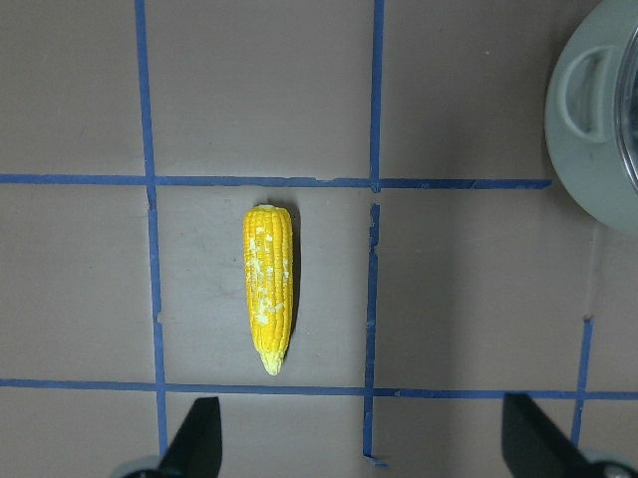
(1) real length of the corn at column 270, row 289?
Solution: 0.19 meters
(2) To grasp the corn at column 270, row 289, what opening width is needed?
Solution: 0.05 meters
(3) Camera distance of the corn at column 270, row 289?
Solution: 0.47 meters
